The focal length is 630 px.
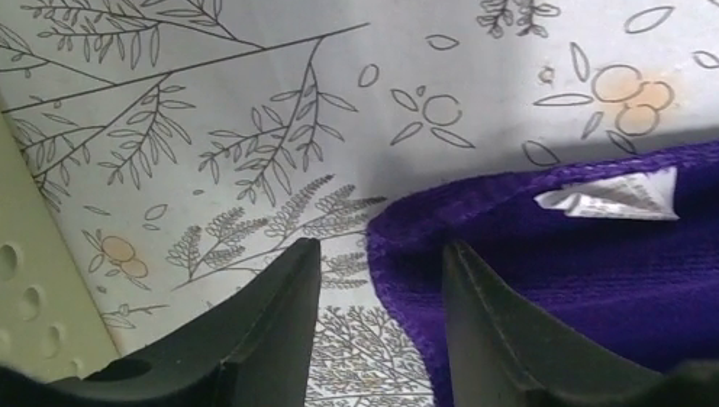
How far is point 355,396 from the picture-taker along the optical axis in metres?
0.20

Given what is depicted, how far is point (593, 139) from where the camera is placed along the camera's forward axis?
13.3cm

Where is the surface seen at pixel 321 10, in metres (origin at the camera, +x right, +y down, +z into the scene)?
(-0.008, -0.040, 0.128)

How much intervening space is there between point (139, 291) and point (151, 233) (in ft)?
0.09

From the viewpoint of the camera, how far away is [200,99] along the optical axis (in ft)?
0.48

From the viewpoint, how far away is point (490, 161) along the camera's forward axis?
0.14 metres

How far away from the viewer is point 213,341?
8.6 cm

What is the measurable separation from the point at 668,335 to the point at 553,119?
0.237ft

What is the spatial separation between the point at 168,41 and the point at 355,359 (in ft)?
0.36

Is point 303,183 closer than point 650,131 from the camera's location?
No

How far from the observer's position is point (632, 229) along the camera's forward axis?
14.0cm

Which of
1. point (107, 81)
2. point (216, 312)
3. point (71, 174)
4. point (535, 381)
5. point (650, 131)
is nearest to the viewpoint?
point (535, 381)

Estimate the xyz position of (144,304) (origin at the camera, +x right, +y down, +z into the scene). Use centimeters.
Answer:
(-6.6, 3.1, 19.8)

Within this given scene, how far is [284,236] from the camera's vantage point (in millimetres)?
168

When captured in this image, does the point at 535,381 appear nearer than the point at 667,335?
Yes

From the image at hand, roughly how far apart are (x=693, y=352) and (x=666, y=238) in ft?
0.15

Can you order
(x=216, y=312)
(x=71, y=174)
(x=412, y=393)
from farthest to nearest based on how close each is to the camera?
(x=412, y=393) > (x=71, y=174) > (x=216, y=312)

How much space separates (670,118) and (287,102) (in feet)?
0.27

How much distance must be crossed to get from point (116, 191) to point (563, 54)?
0.393 feet

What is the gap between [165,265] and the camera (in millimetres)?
185

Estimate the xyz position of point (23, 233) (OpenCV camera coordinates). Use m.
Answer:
(-0.087, 0.008, 0.166)

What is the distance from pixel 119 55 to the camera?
14.4 centimetres

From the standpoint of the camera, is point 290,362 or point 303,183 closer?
point 290,362
